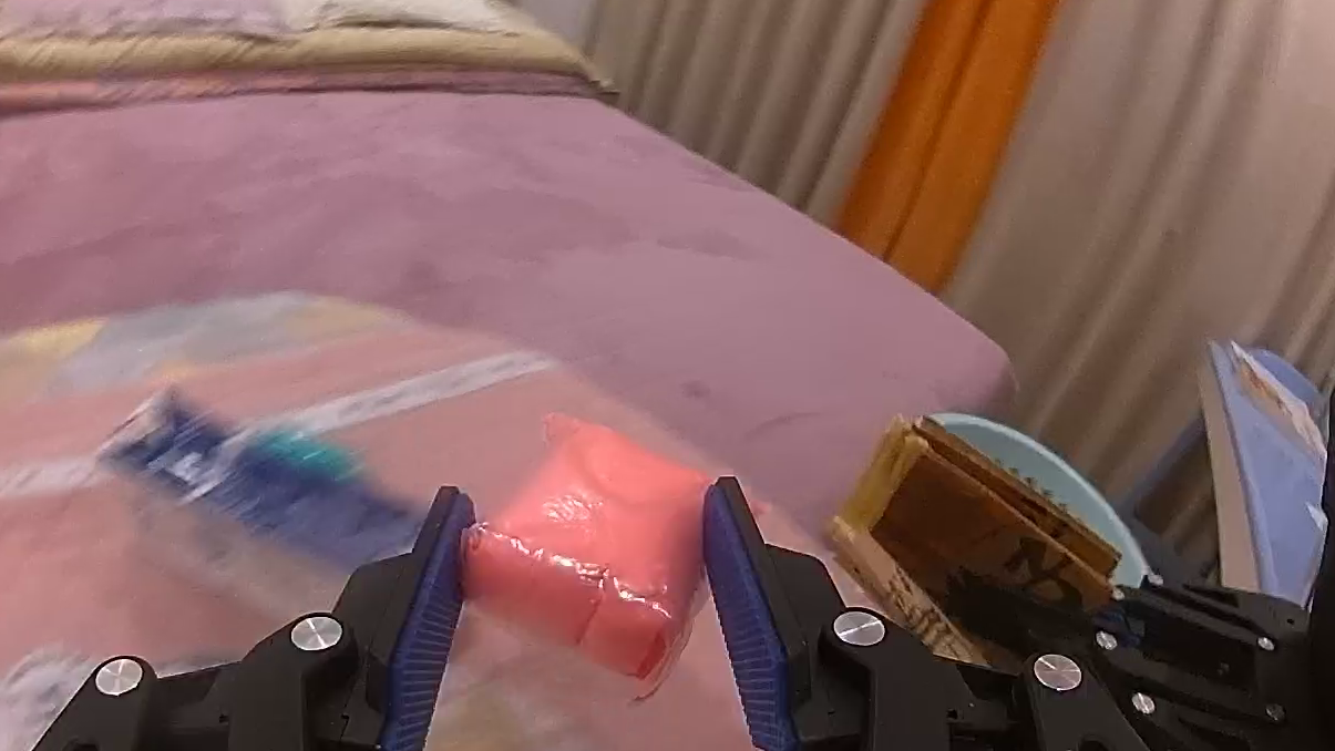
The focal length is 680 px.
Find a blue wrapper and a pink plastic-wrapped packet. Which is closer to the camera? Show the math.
Blue wrapper: at (249, 476), depth ≈ 19.1 cm
Pink plastic-wrapped packet: at (593, 554), depth ≈ 10.6 cm
Depths: 10.6 < 19.1
Closer to the camera: pink plastic-wrapped packet
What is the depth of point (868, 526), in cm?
18.8
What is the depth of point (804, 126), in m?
2.018
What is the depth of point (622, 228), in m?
1.093
